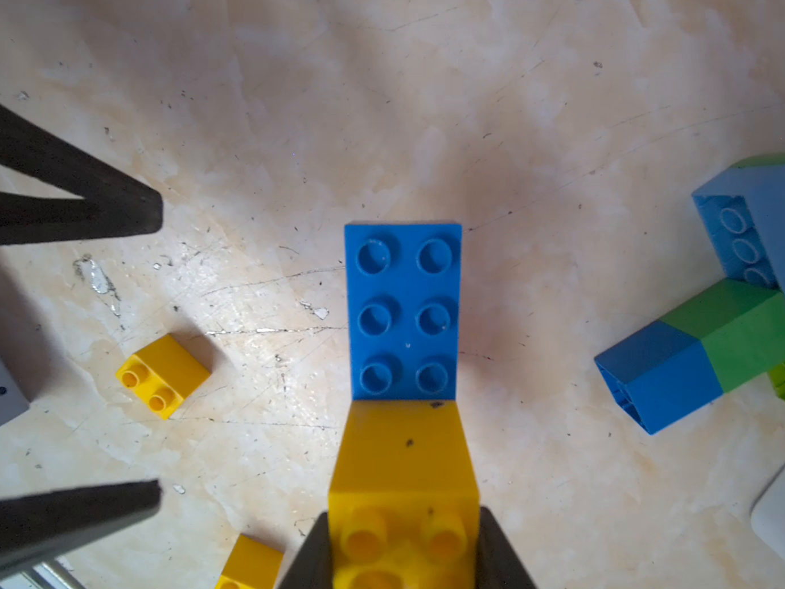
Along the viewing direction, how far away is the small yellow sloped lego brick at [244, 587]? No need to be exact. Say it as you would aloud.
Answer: Two hundred twenty-two millimetres.
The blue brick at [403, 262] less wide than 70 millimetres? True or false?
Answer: True.
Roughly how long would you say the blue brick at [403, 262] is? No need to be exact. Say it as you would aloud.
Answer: Forty-seven millimetres.
